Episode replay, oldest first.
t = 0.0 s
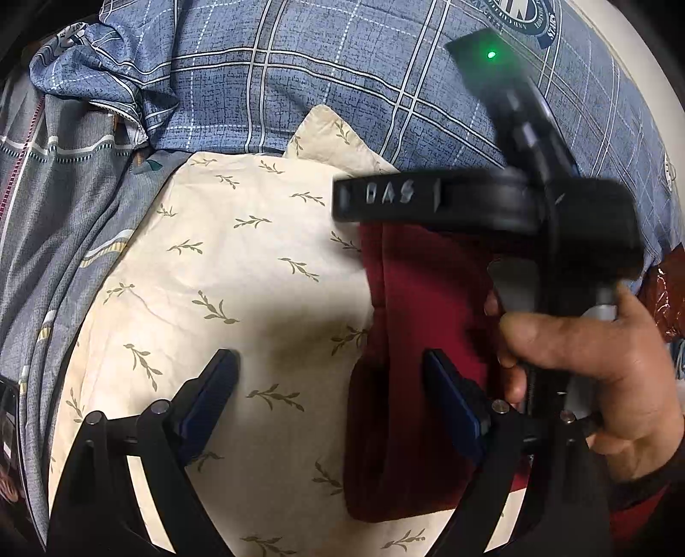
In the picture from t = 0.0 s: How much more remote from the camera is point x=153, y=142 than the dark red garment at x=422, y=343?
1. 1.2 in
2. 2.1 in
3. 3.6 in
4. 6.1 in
3.
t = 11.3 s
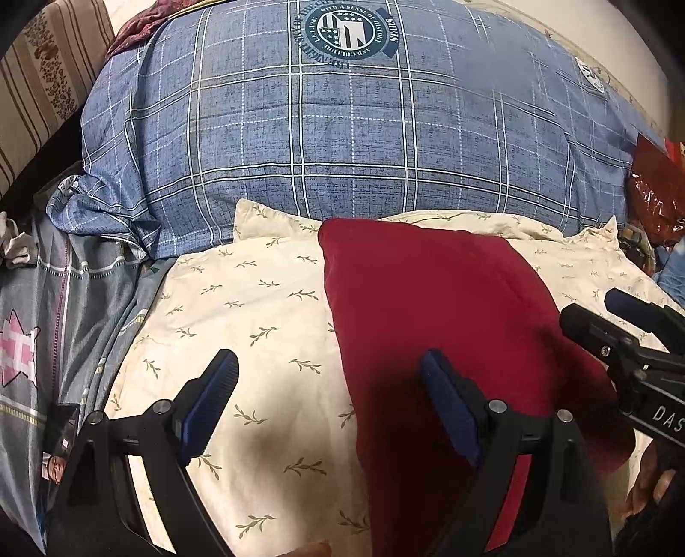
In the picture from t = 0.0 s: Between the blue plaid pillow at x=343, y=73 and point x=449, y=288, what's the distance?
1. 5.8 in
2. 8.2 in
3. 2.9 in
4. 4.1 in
2.
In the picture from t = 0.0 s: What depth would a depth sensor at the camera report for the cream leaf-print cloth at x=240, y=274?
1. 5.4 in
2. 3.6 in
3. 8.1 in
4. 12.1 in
1.
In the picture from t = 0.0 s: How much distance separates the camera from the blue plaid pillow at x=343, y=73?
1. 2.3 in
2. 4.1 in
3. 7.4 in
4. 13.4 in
3.
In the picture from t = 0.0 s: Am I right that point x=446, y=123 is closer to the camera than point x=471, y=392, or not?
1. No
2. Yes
1.
